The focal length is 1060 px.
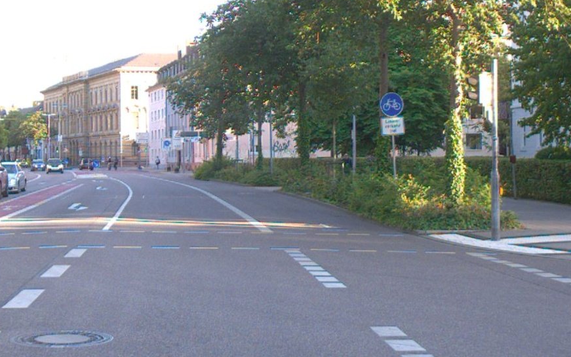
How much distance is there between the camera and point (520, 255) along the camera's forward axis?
1782 centimetres

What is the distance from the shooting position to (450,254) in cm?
1768

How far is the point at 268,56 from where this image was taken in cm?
4494

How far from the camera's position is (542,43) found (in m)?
35.2

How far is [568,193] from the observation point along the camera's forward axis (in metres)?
31.5

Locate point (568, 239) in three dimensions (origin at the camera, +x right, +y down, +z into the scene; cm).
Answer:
(534, 110, 2036)

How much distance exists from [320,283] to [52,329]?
4.51m

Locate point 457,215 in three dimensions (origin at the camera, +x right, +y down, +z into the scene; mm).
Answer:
(3652, 750, 22825)

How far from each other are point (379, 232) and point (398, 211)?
2.40 metres

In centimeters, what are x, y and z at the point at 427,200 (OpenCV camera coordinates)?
(317, 46, 2394)

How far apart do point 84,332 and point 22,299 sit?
251 cm

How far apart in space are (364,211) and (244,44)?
18.5 metres

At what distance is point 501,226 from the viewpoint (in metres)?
20.8

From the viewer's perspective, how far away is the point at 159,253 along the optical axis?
1732 cm

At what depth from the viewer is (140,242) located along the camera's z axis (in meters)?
19.4

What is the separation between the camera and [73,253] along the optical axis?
17.0 m
